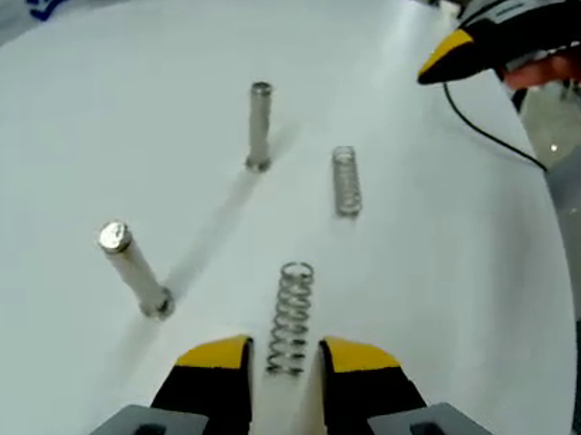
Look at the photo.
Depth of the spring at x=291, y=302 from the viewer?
approximately 13.7 centimeters

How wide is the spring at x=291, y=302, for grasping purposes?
approximately 1.6 centimeters

